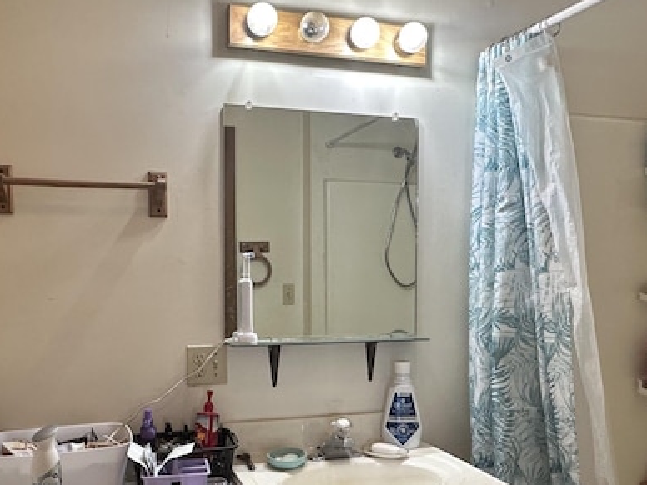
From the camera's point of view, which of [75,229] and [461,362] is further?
[461,362]

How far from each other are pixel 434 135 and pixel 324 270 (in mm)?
586

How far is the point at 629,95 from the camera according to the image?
7.60 feet

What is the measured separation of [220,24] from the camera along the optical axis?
6.03ft

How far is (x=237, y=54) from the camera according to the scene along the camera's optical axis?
6.08 feet

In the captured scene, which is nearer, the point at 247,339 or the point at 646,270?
the point at 247,339

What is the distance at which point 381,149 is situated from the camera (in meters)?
1.99

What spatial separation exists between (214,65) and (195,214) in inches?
17.0

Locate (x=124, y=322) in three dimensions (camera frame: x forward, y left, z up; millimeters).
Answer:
(1708, 570, -229)

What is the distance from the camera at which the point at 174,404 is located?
1745 millimetres

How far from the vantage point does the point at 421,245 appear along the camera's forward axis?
2037 millimetres

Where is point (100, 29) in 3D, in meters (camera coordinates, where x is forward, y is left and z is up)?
(1.73, 0.62, 0.58)

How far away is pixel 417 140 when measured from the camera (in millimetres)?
2041

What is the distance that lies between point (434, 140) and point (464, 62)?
0.92 ft

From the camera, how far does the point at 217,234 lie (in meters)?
1.81

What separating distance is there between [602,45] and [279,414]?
5.57ft

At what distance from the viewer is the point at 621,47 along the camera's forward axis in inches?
91.1

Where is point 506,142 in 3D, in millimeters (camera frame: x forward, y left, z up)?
(1941, -548, 296)

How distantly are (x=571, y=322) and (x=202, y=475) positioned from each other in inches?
43.2

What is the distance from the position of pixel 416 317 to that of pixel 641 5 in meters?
1.39

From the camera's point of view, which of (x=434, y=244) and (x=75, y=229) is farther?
(x=434, y=244)
